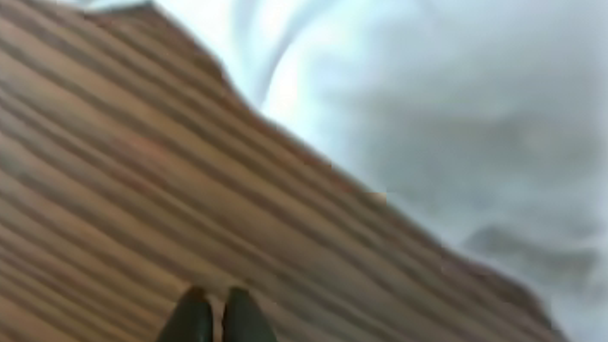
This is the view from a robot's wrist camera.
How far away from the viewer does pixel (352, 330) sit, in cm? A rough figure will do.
About 18 cm

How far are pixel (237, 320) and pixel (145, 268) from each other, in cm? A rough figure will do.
About 9 cm

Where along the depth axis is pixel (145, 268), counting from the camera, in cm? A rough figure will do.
About 16 cm

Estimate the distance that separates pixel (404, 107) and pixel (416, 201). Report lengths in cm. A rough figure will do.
About 3 cm

